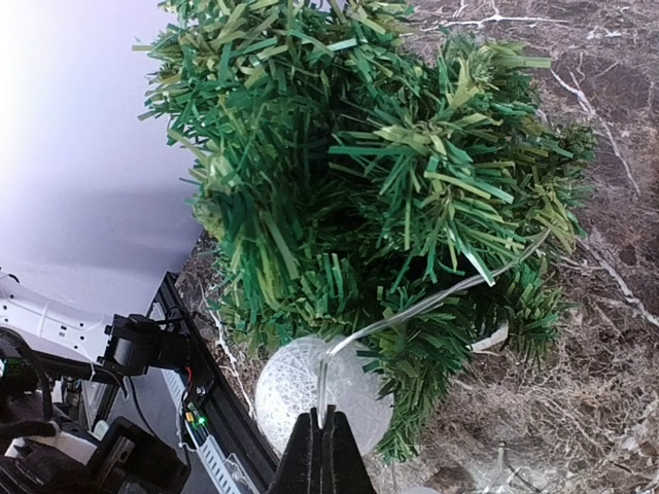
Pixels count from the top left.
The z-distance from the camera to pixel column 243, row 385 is 43.4 centimeters.
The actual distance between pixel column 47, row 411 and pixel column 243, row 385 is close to 28.5 centimeters.
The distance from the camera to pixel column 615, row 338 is 19.6 centimeters.
